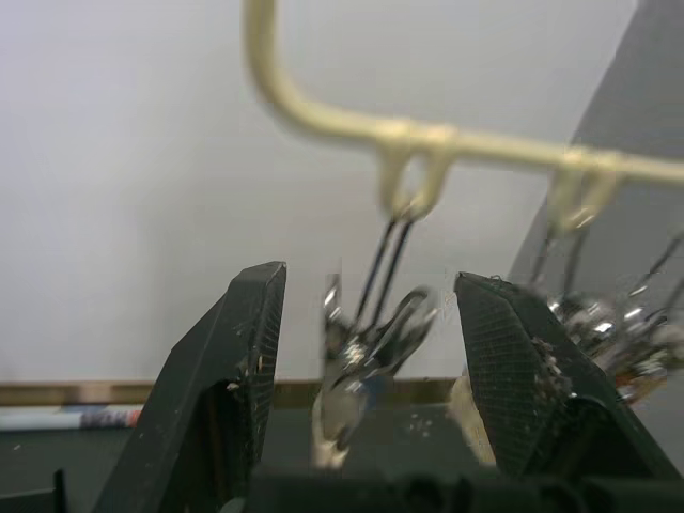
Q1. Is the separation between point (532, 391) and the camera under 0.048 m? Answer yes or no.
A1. No.

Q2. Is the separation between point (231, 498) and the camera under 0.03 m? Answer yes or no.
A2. No.

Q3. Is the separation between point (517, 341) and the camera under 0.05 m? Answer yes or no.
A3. No.

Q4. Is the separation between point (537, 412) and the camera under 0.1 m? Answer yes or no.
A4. Yes.

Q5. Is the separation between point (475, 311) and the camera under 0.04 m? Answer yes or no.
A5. No.

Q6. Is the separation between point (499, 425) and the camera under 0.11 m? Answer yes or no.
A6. Yes.

